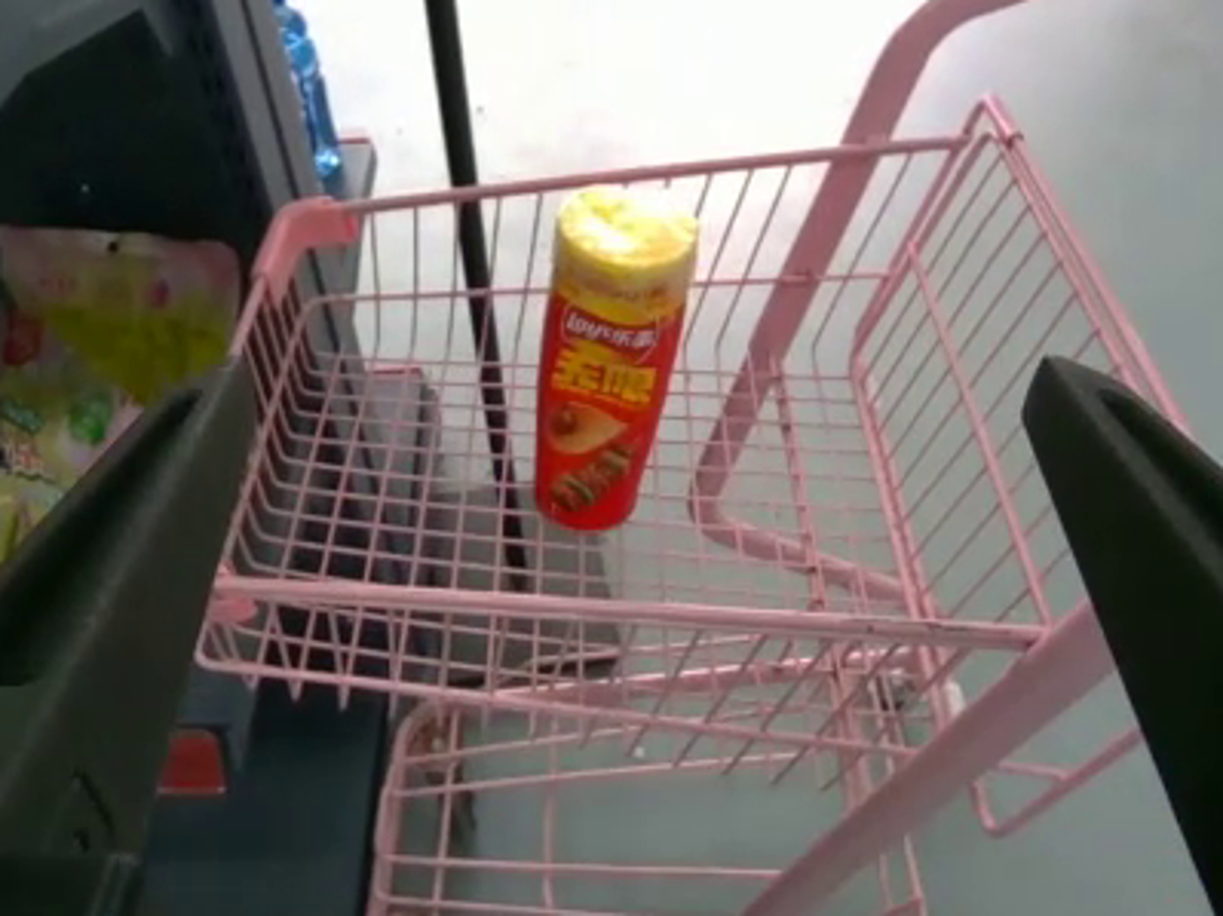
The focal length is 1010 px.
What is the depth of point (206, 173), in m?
0.626
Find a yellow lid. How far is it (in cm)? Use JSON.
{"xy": [629, 243], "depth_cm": 46.3}
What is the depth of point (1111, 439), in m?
0.103
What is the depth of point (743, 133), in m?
2.059
